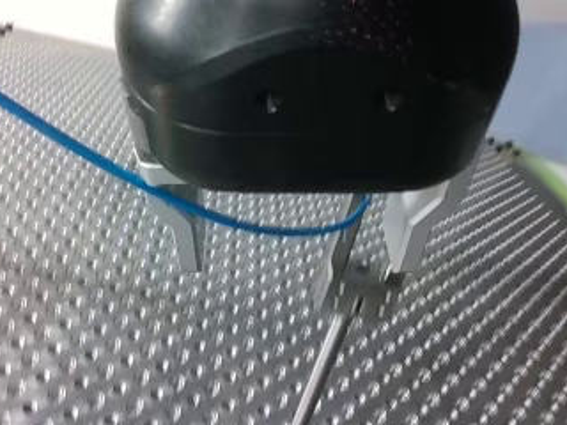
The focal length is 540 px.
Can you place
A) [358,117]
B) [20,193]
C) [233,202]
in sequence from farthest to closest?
[233,202]
[20,193]
[358,117]

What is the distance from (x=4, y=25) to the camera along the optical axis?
0.764m

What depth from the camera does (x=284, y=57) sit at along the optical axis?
77mm

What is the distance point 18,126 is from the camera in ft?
1.671

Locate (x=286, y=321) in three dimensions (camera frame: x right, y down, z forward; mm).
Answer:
(2, 75, 370)

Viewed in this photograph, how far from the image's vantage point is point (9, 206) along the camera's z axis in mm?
397

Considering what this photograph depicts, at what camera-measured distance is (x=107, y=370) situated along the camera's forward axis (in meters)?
0.291

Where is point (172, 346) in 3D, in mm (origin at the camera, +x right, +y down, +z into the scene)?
(-67, 81, 322)

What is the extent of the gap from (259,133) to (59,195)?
0.383m

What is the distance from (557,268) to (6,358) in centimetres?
49.7

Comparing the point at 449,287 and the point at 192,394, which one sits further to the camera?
the point at 449,287

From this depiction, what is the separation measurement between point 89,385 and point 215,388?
0.068 metres

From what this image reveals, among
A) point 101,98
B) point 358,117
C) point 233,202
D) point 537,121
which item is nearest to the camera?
point 358,117

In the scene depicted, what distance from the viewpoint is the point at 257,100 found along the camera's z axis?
0.268 ft

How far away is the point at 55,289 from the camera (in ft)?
1.100

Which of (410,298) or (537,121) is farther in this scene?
(537,121)

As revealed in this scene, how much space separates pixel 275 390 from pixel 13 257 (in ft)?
0.638

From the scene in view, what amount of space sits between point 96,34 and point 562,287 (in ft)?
2.352

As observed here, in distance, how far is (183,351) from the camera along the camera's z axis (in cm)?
31.8

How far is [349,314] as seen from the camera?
21.8cm

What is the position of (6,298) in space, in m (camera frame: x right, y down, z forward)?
(-0.167, 0.052, 0.317)

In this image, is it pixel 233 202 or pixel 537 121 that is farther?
pixel 537 121

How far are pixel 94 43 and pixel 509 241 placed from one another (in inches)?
25.03
